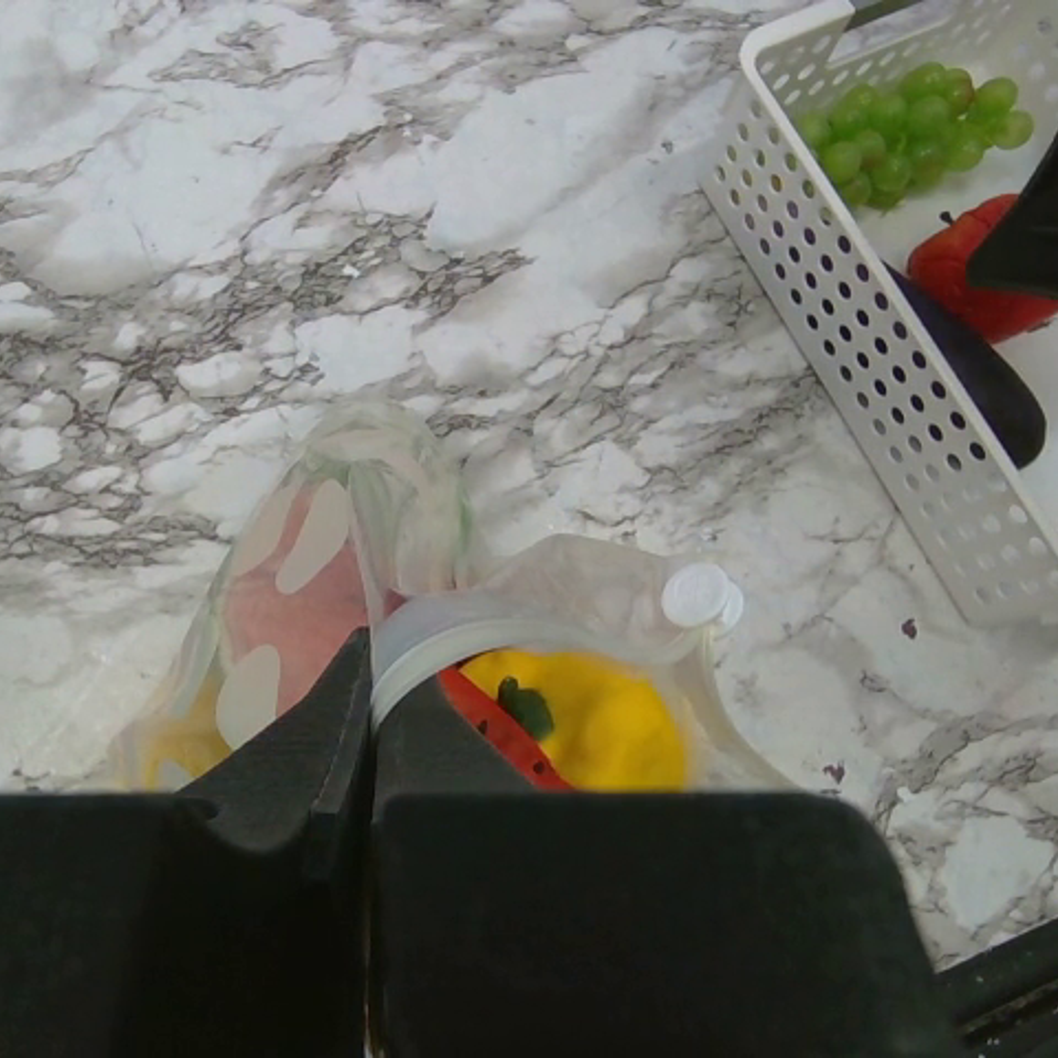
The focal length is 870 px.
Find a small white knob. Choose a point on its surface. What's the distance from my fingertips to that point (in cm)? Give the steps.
Where the fingertips would meet: at (386, 649), depth ≈ 14.9 cm
Small white knob: at (699, 594), depth ≈ 17.9 cm
Forward = object depth - fingertip depth = 17.9 - 14.9 = 3.0 cm
Right of the fingertips ≈ 6.4 cm
Down from the fingertips ≈ -0.8 cm
Distance = sqrt(forward^2 + right^2 + down^2) = sqrt(3.0^2 + 6.4^2 + (-0.8)^2) = 7.1 cm
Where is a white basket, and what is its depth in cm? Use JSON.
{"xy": [1019, 556], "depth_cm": 35.2}
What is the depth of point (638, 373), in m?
0.43
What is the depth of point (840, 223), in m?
0.36
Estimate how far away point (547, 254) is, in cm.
43.9
